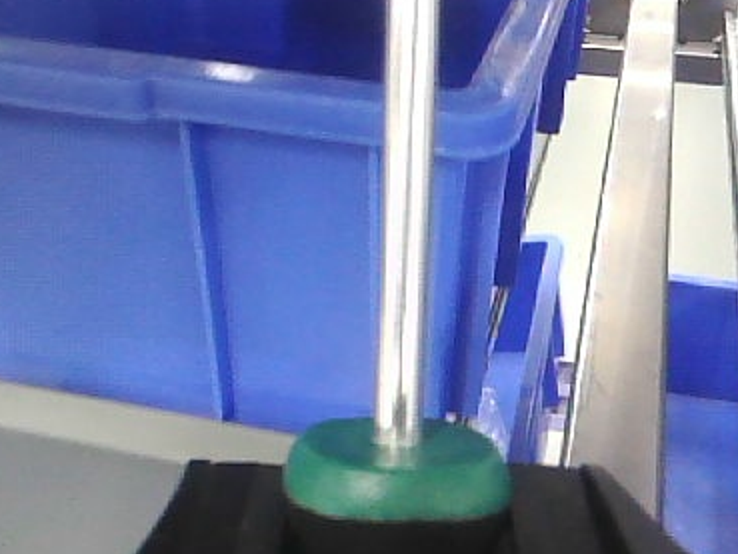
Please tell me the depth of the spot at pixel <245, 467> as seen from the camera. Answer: Roughly 11.4 cm.
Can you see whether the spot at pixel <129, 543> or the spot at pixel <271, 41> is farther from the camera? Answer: The spot at pixel <271, 41>.
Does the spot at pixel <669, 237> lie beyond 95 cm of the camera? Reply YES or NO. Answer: NO.
